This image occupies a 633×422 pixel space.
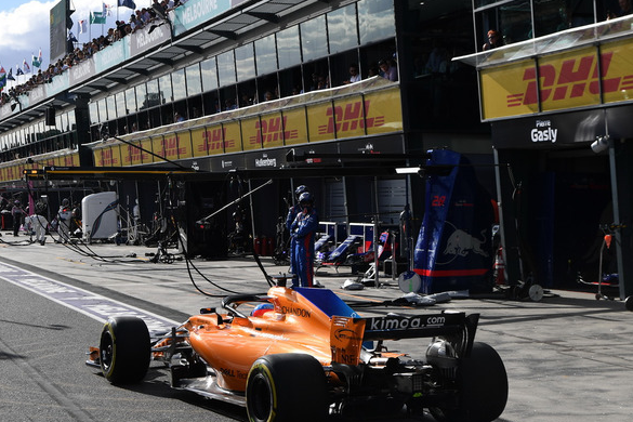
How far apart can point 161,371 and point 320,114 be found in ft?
56.6

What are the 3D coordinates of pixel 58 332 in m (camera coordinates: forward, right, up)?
(13.11, -3.73, -1.77)

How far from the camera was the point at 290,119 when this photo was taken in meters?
28.3

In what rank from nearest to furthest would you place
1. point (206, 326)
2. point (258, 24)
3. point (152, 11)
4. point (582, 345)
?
point (206, 326), point (582, 345), point (258, 24), point (152, 11)

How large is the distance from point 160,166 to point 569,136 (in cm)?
2555

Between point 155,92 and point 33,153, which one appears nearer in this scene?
point 155,92

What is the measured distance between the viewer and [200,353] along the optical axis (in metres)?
8.51

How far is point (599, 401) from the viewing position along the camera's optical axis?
27.5ft

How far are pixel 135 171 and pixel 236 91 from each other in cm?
1620

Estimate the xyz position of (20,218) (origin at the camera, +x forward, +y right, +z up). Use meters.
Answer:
(59.24, -19.40, -0.46)

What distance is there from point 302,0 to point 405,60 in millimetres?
5698

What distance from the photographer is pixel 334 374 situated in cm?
712

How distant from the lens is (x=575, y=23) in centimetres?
1651

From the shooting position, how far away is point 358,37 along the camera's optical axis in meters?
24.5

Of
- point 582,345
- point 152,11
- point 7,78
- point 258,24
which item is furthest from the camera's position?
point 7,78

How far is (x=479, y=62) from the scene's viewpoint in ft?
61.0

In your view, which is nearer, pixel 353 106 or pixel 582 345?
pixel 582 345

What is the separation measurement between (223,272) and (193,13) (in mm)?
13222

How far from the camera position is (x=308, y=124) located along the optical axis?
89.4 ft

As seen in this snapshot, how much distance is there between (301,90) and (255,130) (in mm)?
3164

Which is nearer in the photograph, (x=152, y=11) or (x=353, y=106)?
(x=353, y=106)

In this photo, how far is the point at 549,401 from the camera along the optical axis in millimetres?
8446

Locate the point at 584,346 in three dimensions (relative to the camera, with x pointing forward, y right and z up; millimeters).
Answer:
(11421, 3370, -1706)
